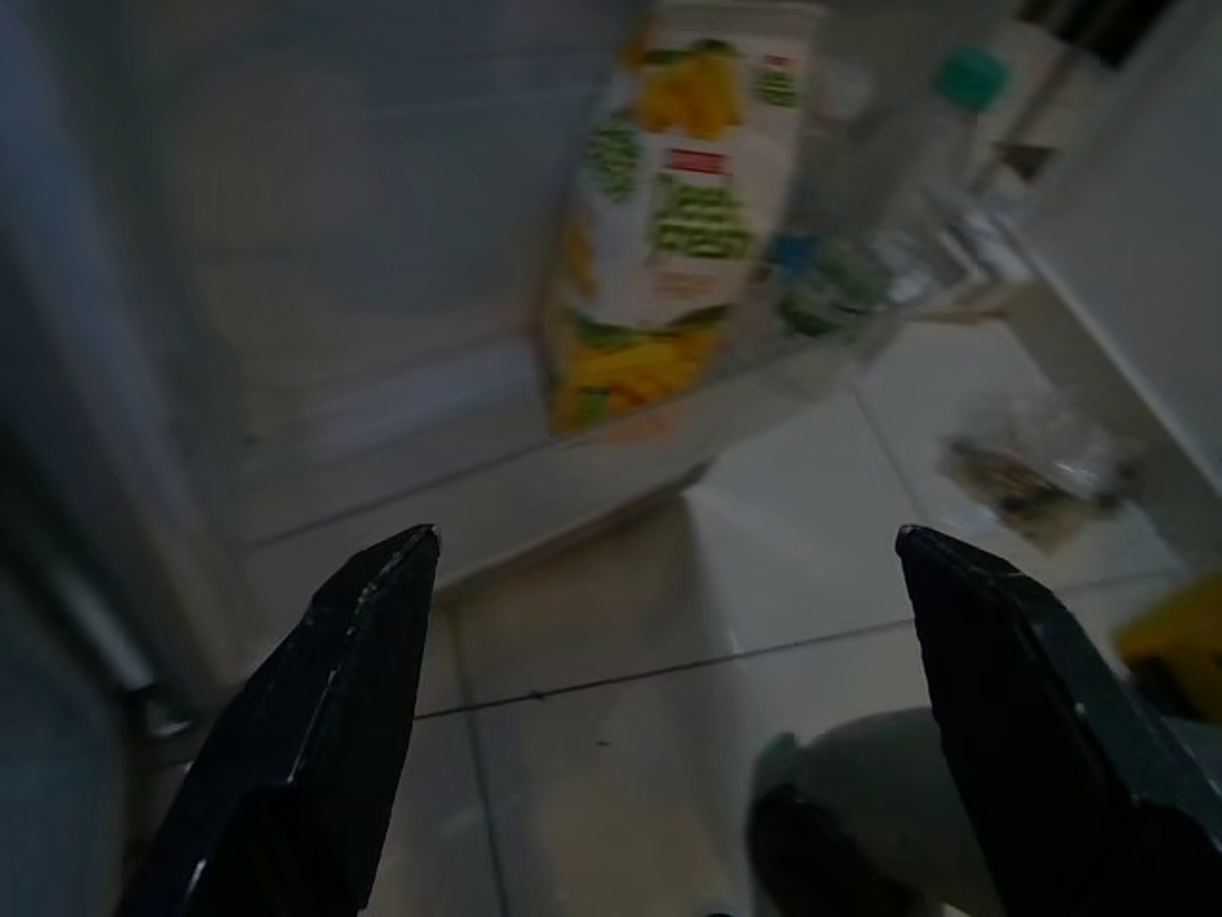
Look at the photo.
To place the yellow mango juice carton near 676,205 at the green cap near 974,75, which direction across the image would it travel, left or right?
Answer: Right.
Is the green cap near 974,75 narrow enough to fit between fingers that open to 0.06 m?
Answer: Yes.
